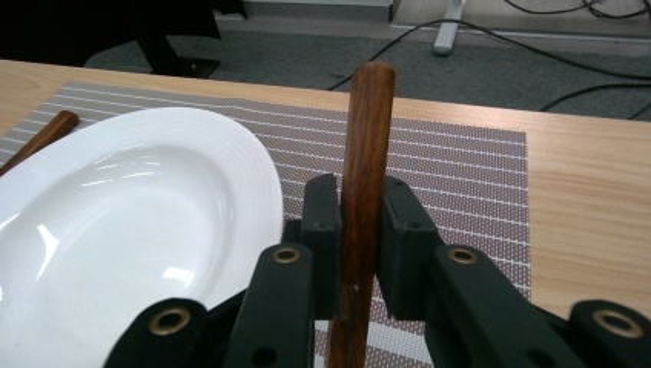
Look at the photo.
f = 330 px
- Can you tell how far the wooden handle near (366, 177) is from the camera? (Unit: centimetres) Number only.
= 8.3
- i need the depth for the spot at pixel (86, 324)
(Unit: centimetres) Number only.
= 18.4
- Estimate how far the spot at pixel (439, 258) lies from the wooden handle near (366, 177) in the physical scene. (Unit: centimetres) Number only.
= 2.6
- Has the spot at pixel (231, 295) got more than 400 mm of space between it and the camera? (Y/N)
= N
